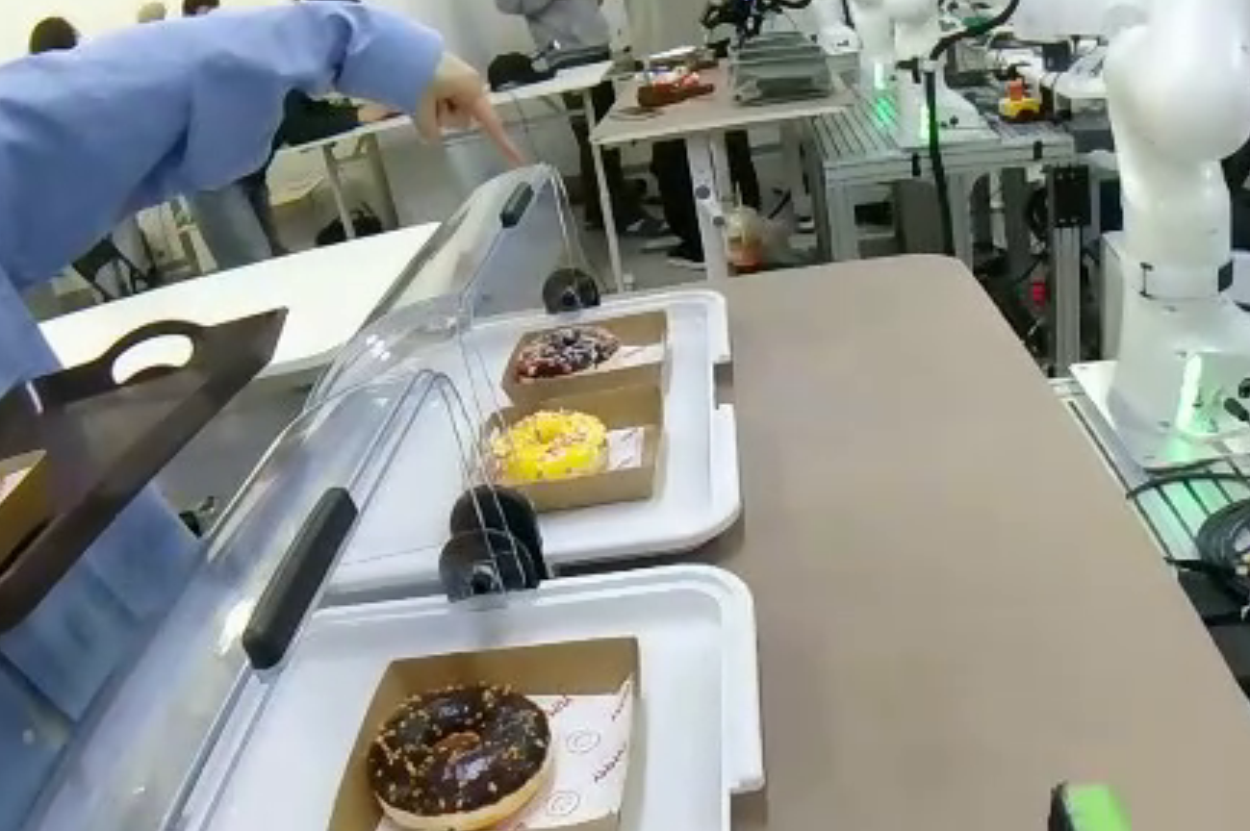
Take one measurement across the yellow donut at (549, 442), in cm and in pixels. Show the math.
Real span ≈ 8.4 cm
Edges: (491, 453), (605, 437)
Span in pixels = √((605 - 491)² + (453 - 437)²) = 115 px
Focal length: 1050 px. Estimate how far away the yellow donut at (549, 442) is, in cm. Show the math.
Distance = focal length × real span / span in pixels = 1050 × 8.4 / 115 = 76.7 cm
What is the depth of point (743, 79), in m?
2.282
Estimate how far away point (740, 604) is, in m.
0.570
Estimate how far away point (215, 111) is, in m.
0.673
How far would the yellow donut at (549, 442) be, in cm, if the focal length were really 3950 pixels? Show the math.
Distance = focal length × real span / span in pixels = 3950 × 8.4 / 115 = 288.5 cm
